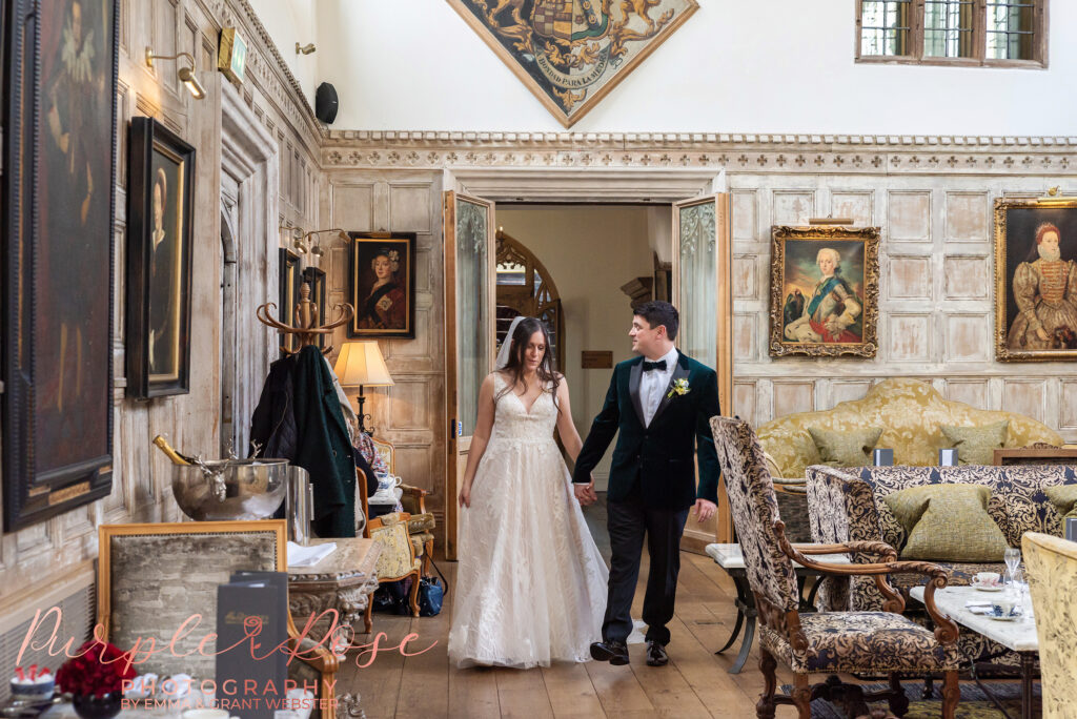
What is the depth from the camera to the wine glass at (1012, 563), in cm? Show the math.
Edge pixels: (1012, 547), (1012, 584)
Actual size parallel to the image plane ≈ 14.5 cm
Apparent size = 584 - 547 = 37 px
Focal length ≈ 1000 px
Depth = focal length · actual size / apparent size = 1000 · 14.5 / 37 = 391.9 cm
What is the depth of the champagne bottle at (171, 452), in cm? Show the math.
Edge pixels: (155, 436), (194, 464)
Actual size parallel to the image plane ≈ 16.5 cm
Apparent size = √((194 - 155)² + (464 - 436)²) = 48 px
Depth = focal length · actual size / apparent size = 1000 · 16.5 / 48 = 343.8 cm
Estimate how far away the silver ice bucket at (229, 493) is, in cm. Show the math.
Edge pixels: (172, 489), (288, 487)
Actual size parallel to the image plane ≈ 36.9 cm
Apparent size = √((288 - 172)² + (489 - 487)²) = 116 px
Depth = focal length · actual size / apparent size = 1000 · 36.9 / 116 = 318.1 cm
